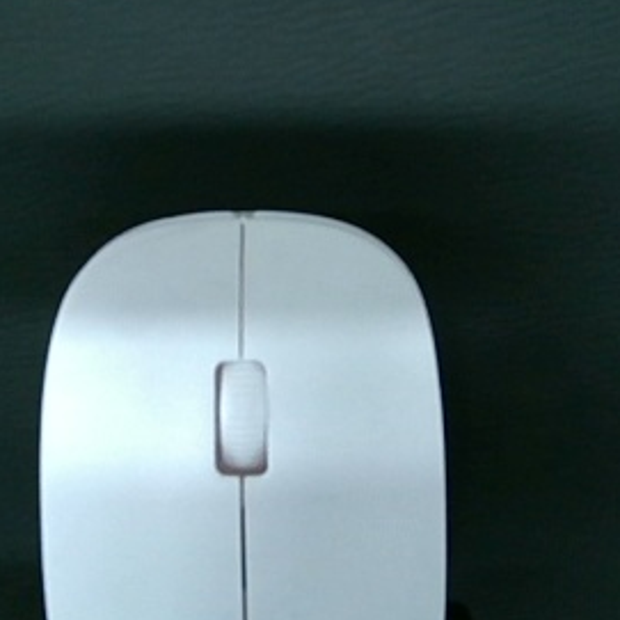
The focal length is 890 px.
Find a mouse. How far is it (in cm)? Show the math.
Location: (243, 458)
Edges: (42, 529), (444, 529)
Size in the image = 444 − 42 = 402 px
True size ≈ 5.8 cm
Distance = focal length × true size ÷ size in the image = 890 × 5.8 ÷ 402 = 12.8 cm
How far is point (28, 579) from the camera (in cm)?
16.4
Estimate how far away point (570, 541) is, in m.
0.163
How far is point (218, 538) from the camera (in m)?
0.126
